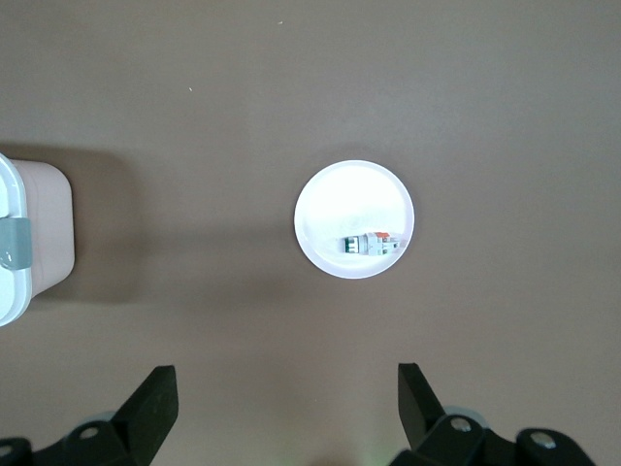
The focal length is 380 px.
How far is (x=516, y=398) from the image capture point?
0.641 meters

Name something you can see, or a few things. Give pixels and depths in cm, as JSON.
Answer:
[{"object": "pink plate", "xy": [335, 194], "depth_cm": 58.5}]

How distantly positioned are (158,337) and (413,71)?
1.958 feet

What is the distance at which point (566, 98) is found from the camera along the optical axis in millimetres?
553

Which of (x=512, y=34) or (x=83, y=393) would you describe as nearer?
(x=512, y=34)

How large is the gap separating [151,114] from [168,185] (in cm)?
11.2

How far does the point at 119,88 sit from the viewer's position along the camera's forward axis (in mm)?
574

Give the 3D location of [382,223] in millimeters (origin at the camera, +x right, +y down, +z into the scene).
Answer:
(110, -17, 591)

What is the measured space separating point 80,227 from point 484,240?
658mm

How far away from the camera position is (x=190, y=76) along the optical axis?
56.7 cm

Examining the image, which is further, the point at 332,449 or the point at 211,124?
the point at 332,449

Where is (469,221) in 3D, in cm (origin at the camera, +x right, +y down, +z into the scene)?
(24.7, -2.0, 59.1)

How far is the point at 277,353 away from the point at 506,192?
456 mm

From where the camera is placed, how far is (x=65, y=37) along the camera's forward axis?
0.563m

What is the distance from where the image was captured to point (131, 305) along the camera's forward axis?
25.00 inches

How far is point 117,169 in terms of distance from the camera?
0.596 m

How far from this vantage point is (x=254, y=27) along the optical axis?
0.551 metres

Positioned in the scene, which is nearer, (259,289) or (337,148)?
(337,148)
